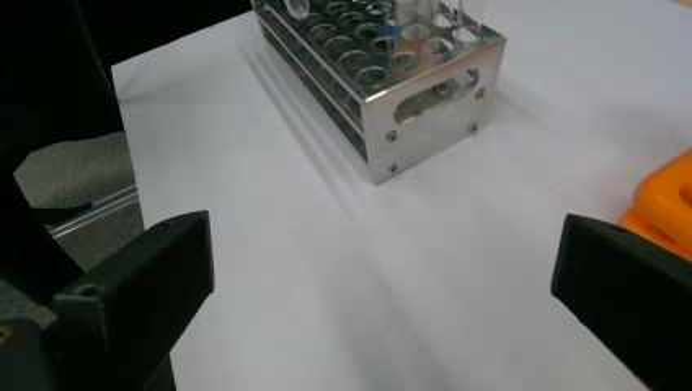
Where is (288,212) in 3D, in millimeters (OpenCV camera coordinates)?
(-42, 12, 256)

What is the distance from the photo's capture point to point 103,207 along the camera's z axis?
1180 mm

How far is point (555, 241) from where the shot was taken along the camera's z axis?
210 mm

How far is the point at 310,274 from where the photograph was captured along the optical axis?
0.22 meters

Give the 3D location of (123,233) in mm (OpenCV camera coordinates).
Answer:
(-700, 121, 1109)

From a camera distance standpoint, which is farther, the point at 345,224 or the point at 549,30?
the point at 549,30

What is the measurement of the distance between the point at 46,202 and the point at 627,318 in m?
1.63

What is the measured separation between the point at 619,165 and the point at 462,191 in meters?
0.10

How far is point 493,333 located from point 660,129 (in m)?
0.19

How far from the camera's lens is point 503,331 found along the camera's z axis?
0.608 feet

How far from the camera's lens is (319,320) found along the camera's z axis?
20.6cm

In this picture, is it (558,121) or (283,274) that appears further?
(558,121)

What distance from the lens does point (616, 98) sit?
269mm

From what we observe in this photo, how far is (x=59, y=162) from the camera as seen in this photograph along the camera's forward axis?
1389mm

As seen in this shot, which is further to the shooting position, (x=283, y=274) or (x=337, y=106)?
(x=337, y=106)

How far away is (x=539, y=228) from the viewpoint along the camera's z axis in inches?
8.50

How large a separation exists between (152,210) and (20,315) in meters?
1.10
